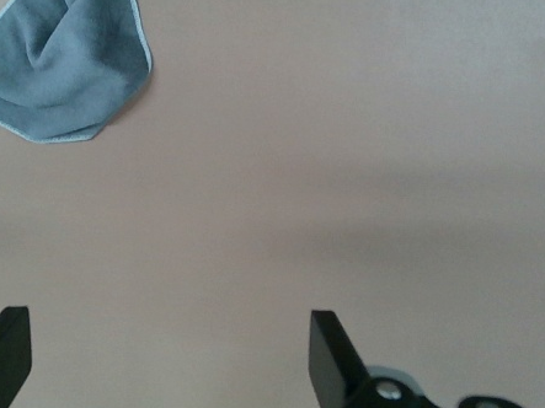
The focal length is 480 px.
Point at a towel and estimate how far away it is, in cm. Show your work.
Location: (62, 58)
Opposite edges: (4, 7), (120, 107)
Size in the image = √((120 − 4)² + (107 − 7)²) = 153 px
True size ≈ 17.9 cm
Depth = focal length × true size ÷ size in the image = 480 × 17.9 ÷ 153 = 56.2 cm
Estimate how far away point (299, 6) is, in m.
0.548
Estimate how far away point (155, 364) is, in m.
0.625
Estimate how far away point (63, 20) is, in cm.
51.3
